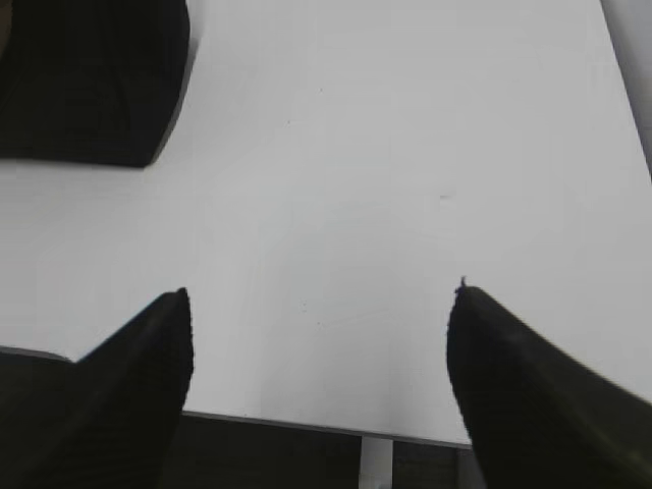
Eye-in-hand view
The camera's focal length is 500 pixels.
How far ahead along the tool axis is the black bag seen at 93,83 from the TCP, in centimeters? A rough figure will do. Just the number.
24
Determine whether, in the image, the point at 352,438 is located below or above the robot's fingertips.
below
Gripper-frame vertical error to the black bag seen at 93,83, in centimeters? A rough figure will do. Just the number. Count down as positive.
-2
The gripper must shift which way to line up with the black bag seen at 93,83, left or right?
left
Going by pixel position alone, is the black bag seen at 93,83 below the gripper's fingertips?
no
